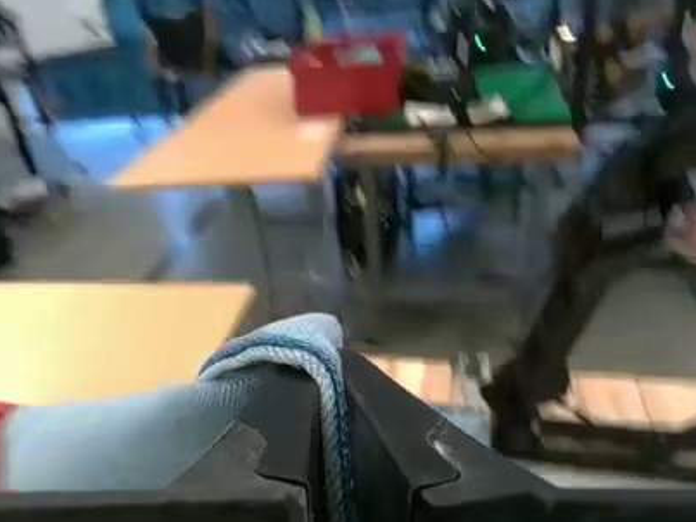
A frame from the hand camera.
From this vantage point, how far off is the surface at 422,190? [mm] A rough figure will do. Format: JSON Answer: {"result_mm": 2946}
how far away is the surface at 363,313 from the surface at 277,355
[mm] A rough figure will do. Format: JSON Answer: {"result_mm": 2254}
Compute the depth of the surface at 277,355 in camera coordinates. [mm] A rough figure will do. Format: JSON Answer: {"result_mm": 96}
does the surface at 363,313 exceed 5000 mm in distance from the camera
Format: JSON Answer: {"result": false}
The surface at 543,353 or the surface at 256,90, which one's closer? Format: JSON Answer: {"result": "surface at 543,353"}
